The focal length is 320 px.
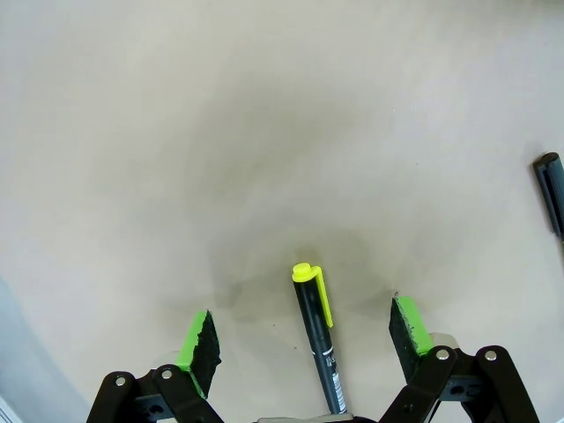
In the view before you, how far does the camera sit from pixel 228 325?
165 millimetres

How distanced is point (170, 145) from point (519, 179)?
17.2 centimetres

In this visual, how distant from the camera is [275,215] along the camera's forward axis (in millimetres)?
145

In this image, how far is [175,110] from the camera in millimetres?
135

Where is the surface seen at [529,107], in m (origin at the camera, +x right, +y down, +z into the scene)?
(0.120, -0.058, 0.117)

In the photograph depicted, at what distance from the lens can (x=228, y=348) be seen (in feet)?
0.557

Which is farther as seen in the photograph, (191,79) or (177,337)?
(177,337)

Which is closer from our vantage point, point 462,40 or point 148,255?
point 462,40

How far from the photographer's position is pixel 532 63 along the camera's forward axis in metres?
0.109

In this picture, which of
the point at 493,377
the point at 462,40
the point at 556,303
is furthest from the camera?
the point at 556,303

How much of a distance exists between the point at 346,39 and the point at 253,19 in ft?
0.138

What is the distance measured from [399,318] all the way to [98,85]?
184mm

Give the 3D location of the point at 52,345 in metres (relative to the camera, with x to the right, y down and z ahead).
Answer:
(-0.185, 0.095, 0.192)

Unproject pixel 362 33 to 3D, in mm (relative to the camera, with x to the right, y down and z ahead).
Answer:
(33, -83, 118)

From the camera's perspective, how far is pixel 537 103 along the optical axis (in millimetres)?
115

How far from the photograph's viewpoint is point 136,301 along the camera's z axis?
16.8 cm

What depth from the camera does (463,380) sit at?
3.43 inches

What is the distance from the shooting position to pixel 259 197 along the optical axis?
143 millimetres

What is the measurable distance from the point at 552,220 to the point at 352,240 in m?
0.113

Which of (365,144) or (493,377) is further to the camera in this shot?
(365,144)

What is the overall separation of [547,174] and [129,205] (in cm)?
21.2

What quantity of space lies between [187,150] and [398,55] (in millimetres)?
105

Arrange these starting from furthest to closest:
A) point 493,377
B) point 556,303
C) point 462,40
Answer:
1. point 556,303
2. point 462,40
3. point 493,377
